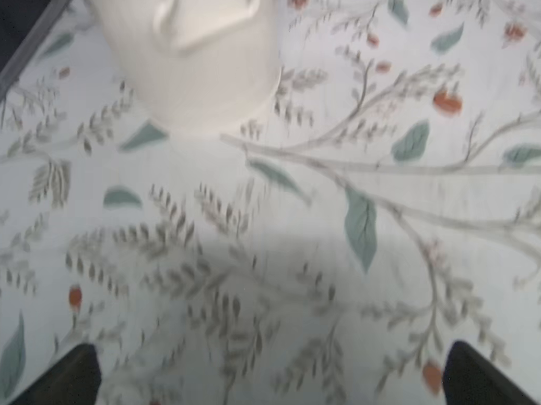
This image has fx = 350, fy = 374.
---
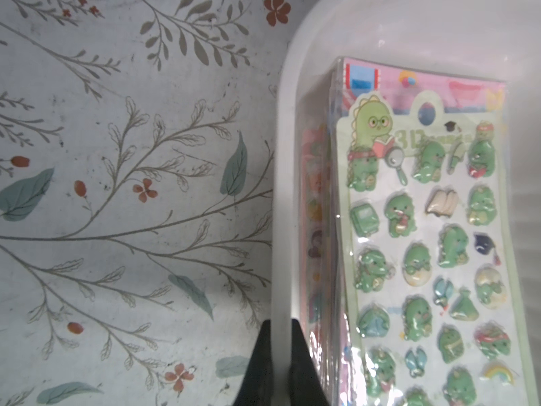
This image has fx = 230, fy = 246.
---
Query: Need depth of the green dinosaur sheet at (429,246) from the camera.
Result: Approx. 11 cm
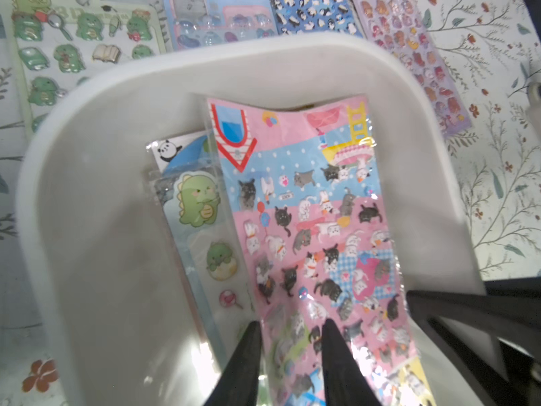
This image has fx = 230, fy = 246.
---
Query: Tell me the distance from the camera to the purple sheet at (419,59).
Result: Approx. 25 cm
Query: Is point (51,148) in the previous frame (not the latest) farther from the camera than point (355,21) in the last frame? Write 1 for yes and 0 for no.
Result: 0
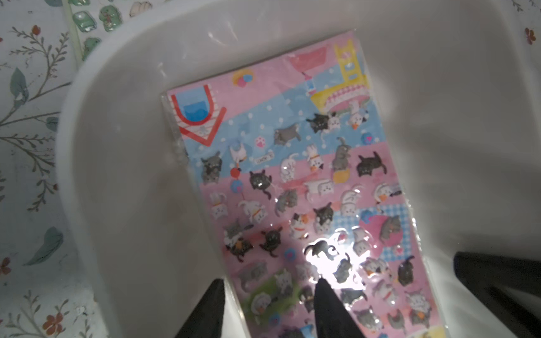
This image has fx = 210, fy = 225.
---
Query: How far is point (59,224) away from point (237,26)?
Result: Approx. 17 cm
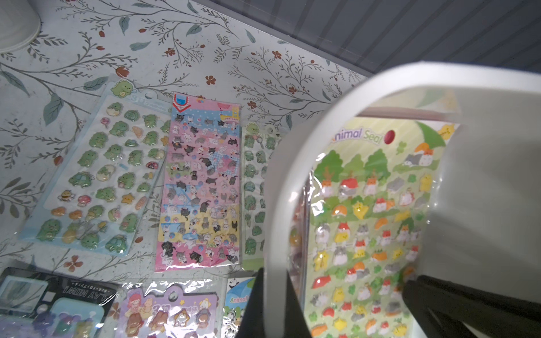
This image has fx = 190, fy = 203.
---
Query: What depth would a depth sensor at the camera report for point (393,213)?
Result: Approx. 12 cm
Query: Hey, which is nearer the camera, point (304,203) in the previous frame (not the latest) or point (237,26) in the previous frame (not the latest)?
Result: Point (237,26) in the previous frame (not the latest)
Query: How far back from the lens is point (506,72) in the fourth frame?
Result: Approx. 7 cm
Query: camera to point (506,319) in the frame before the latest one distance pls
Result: Approx. 9 cm
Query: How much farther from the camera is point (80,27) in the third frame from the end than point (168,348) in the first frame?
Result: 3 cm
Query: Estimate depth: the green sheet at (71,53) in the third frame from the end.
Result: Approx. 18 cm
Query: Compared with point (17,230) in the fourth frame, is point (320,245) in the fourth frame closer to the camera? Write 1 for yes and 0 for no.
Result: 1
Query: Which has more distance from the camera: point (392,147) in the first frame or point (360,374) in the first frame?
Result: Point (392,147) in the first frame
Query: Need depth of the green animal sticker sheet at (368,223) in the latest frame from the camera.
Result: Approx. 12 cm
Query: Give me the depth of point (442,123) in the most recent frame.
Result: Approx. 12 cm
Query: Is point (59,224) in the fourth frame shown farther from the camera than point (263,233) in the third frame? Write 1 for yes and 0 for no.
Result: 1
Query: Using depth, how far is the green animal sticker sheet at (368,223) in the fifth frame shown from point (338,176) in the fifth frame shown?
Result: Approx. 4 cm
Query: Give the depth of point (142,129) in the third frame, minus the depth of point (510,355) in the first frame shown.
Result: -3 cm
